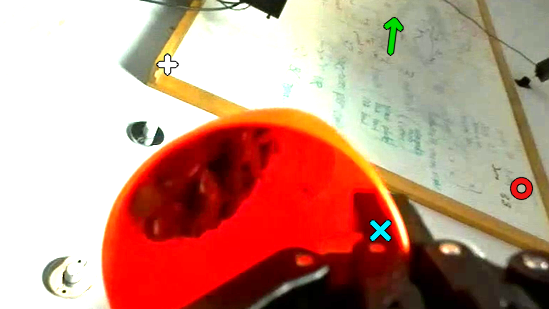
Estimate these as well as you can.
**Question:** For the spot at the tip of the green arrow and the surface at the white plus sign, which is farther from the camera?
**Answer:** I think the spot at the tip of the green arrow.

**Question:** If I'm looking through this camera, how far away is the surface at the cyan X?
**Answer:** 13.9 centimetres.

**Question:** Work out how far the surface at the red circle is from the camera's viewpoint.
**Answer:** About 132.1 centimetres.

